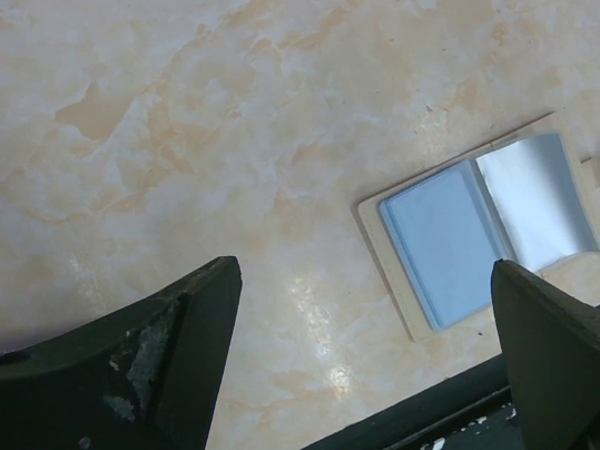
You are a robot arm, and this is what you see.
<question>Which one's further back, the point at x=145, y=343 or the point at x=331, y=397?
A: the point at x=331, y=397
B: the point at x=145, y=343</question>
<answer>A</answer>
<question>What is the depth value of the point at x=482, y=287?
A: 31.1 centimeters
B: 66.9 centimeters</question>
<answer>A</answer>
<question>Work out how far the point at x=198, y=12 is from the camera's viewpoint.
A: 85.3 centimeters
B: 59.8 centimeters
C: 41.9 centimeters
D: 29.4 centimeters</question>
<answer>D</answer>
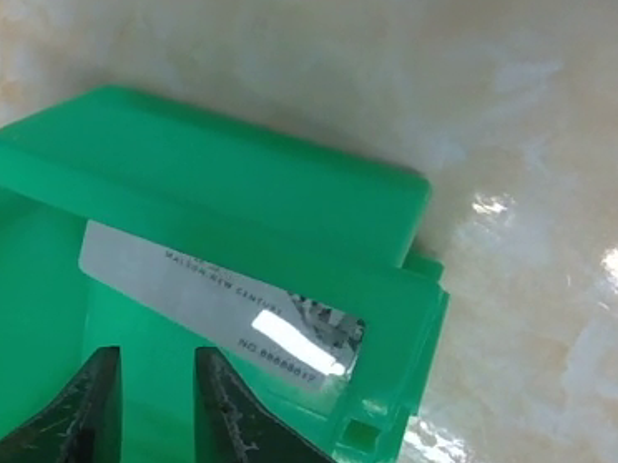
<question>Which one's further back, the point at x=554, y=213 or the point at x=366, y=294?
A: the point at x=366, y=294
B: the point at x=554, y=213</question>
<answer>B</answer>
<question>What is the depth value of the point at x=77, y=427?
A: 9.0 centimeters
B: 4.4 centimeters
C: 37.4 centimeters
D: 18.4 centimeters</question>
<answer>A</answer>
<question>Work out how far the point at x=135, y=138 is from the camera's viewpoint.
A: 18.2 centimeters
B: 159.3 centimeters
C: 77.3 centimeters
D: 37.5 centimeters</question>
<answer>A</answer>
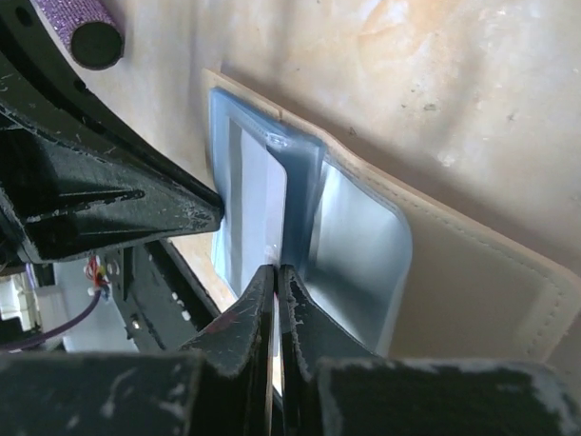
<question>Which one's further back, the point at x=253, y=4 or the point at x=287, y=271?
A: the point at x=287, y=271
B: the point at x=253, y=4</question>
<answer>B</answer>
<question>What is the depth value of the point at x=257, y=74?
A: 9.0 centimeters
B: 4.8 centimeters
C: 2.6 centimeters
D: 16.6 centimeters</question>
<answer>D</answer>
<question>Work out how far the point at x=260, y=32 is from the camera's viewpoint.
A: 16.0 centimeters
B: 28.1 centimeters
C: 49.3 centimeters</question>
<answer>A</answer>
